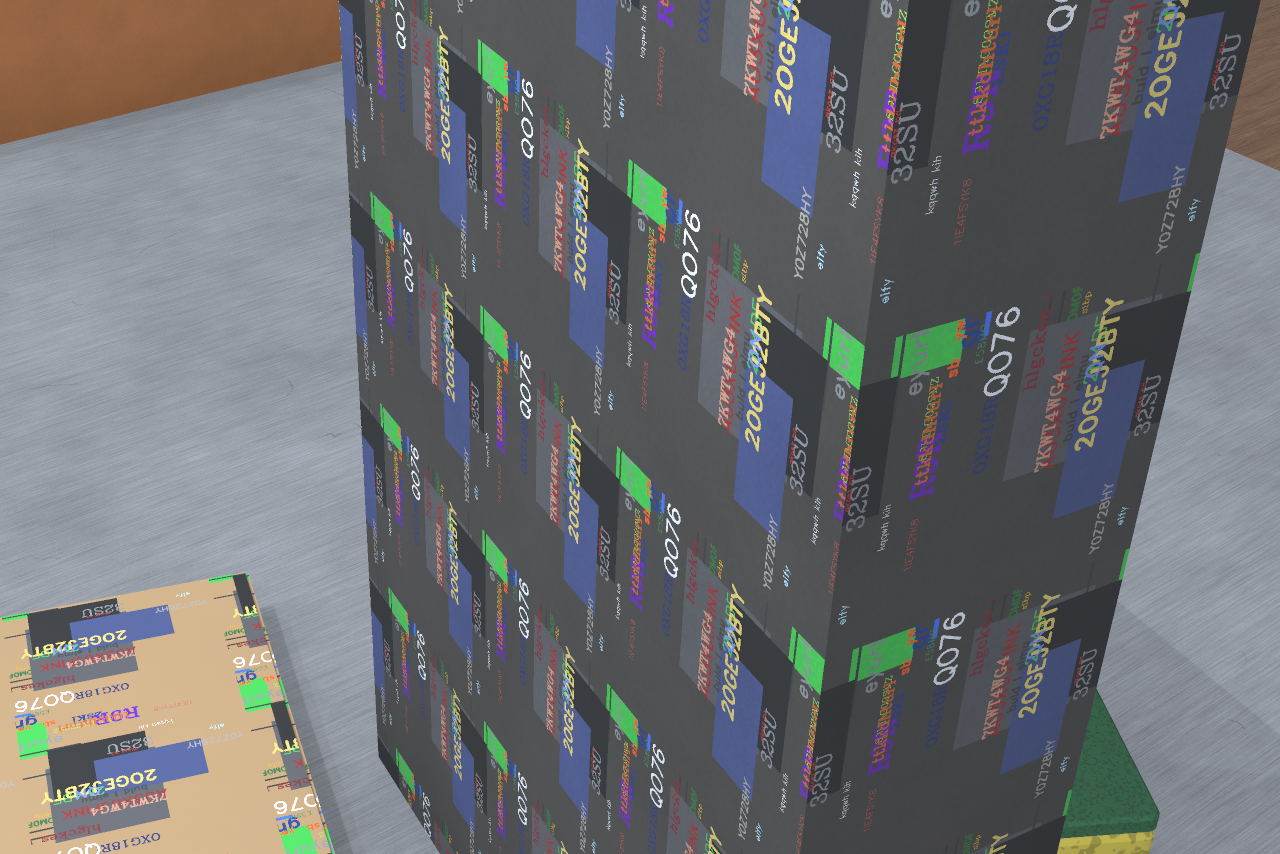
1. depth from camera for pixel 871,673
Options: 0.14 m | 0.40 m | 0.20 m | 0.28 m
0.28 m
2. Depth of pixel 195,838 from the viewer?
Options: 0.06 m | 0.11 m | 0.46 m | 0.23 m
0.46 m
3. Where along the depth axis is pixel 42,28, counting from the camera?
Options: 0.81 m | 0.40 m | 1.62 m
0.81 m
4. Can you tell how far pixel 346,408 is from the camera?
Options: 0.65 m | 0.40 m
0.65 m
5. Need the farther of pixel 1154,42 and pixel 227,635 from the camera.
Options: pixel 1154,42 | pixel 227,635
pixel 227,635
6. What's the range from the camera to pixel 421,842?
Options: 0.48 m | 0.18 m | 0.29 m
0.48 m
7. Calculate the distance from pixel 346,408 to pixel 42,28.
Options: 0.48 m | 0.28 m
0.28 m
